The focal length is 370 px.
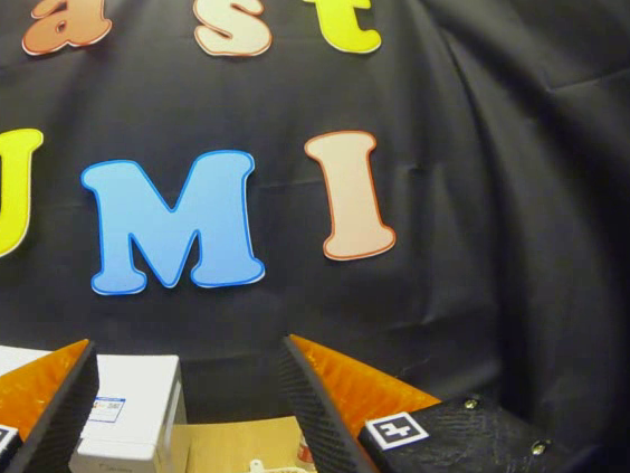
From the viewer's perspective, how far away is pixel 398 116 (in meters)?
0.78

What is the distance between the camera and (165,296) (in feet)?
2.07

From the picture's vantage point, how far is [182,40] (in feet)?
2.05

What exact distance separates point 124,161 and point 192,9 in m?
0.45

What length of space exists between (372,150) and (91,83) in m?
0.62

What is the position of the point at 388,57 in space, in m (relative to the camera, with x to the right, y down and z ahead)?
(0.222, -0.481, 0.790)

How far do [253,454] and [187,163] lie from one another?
0.65 metres

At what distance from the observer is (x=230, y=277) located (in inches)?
26.53

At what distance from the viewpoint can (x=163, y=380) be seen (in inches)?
17.04

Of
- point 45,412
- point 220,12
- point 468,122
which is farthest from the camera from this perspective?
point 468,122

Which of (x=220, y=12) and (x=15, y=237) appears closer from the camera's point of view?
(x=15, y=237)

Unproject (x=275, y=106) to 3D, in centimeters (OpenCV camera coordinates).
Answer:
(-7.0, -30.1, 69.7)

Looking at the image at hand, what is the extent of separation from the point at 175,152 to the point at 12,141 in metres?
0.35

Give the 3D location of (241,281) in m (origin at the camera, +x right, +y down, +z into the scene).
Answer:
(-0.138, 0.099, 0.681)

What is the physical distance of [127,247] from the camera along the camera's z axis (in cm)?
60.8

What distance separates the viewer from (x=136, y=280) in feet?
2.02

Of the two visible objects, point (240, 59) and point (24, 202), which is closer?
point (24, 202)

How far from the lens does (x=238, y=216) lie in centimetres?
67.5

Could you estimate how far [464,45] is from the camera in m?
0.76

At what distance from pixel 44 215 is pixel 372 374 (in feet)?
2.24

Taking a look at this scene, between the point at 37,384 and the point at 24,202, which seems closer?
the point at 37,384

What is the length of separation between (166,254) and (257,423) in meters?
0.45

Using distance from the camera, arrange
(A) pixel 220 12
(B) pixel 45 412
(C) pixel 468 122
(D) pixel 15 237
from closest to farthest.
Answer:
1. (B) pixel 45 412
2. (D) pixel 15 237
3. (A) pixel 220 12
4. (C) pixel 468 122
